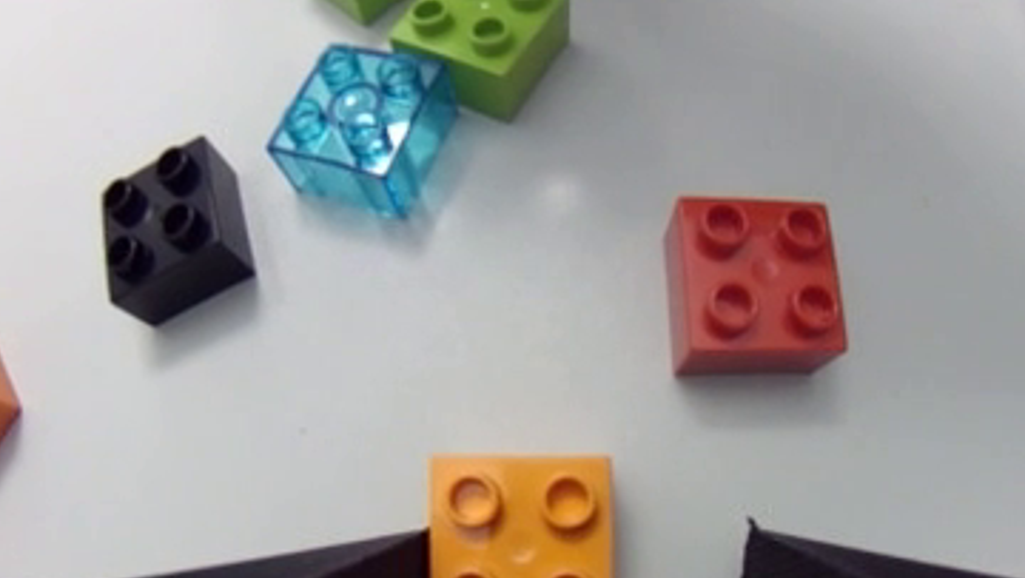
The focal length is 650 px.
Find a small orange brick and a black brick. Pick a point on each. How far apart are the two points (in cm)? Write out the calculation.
Small orange brick: pixel (522, 545), depth ≈ 10.5 cm
Black brick: pixel (172, 226), depth ≈ 11.5 cm
Offset in the image plane ≈ 9.8 cm
Depth offset = 11.5 - 10.5 = 1.0 cm
Straight-line distance = sqrt(offset in the image plane^2 + depth offset^2) = sqrt(9.8^2 + 1.0^2) = 9.9 cm
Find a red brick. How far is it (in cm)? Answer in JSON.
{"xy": [755, 283], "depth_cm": 11.8}
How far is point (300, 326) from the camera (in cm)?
13.2
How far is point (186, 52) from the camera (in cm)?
14.9
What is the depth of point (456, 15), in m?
0.129
